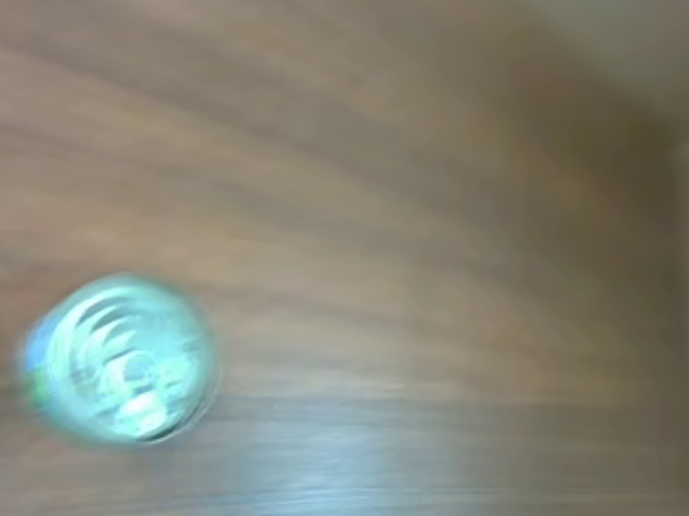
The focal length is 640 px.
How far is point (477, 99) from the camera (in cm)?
55.0
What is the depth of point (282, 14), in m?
0.408
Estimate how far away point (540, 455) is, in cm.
53.5
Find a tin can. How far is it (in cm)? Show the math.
Position in the image: (121, 371)
Opposite edges: (67, 297), (175, 432)
Span in pixels = √((175 − 67)² + (432 − 297)²) = 173 px
Physical span ≈ 7.3 cm
Depth = focal length × physical span ÷ span in pixels = 640 × 7.3 ÷ 173 = 27.0 cm
